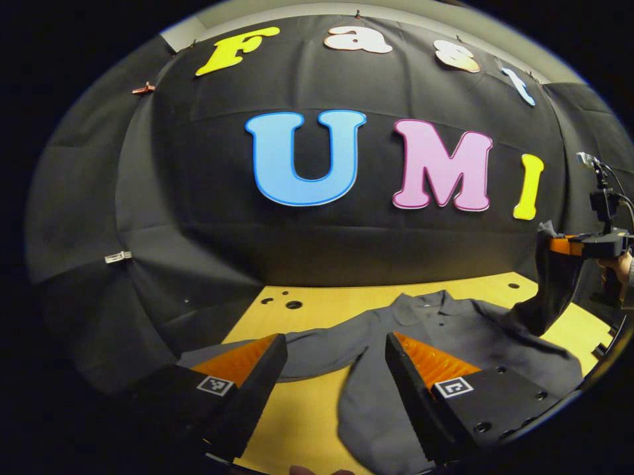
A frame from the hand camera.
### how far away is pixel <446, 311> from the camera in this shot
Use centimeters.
Roughly 49.9 cm

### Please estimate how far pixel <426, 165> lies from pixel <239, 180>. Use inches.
Roughly 21.6 in

